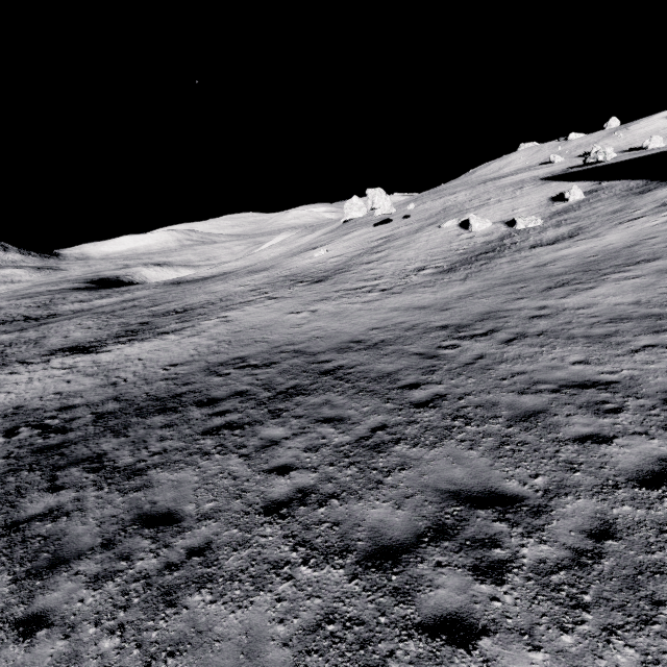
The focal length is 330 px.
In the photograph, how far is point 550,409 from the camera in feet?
22.4

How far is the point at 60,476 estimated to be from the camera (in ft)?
28.3

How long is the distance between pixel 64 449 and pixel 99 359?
526 inches

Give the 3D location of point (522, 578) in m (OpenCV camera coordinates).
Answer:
(2.26, 2.94, 3.99)

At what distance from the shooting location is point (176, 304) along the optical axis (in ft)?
129

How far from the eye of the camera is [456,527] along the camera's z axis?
4.82 meters

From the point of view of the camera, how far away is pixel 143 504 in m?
6.86

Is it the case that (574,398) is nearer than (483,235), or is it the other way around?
(574,398)

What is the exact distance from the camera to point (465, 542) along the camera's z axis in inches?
180

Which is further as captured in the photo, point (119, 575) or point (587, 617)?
point (119, 575)

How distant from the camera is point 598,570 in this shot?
3.88 meters

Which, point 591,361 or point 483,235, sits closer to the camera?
point 591,361

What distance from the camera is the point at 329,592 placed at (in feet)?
14.2

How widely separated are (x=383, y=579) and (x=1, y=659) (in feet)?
16.8

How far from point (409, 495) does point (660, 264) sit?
13.8 metres

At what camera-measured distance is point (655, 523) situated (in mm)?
4223

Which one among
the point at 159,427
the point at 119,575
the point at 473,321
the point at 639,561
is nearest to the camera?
the point at 639,561

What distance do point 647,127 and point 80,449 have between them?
118380 millimetres

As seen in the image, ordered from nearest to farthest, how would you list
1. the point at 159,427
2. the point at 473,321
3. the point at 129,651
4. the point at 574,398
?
the point at 129,651, the point at 574,398, the point at 159,427, the point at 473,321

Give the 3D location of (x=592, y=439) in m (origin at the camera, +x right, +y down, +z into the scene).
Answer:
(4.49, 1.83, 5.79)

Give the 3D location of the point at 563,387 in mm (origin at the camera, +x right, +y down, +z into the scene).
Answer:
(5109, 1193, 7414)

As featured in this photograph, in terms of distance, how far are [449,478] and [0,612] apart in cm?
731

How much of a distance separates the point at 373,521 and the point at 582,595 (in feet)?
8.61
